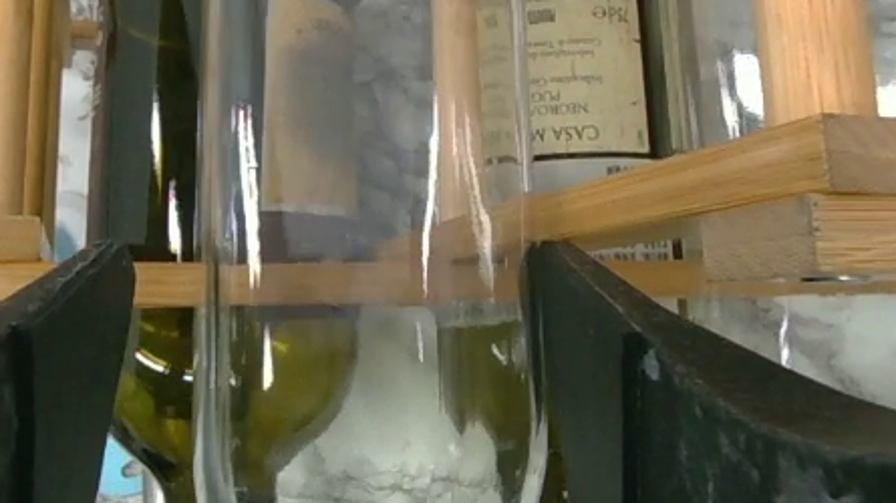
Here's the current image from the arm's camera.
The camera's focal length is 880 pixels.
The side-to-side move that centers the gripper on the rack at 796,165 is 5.3cm right.
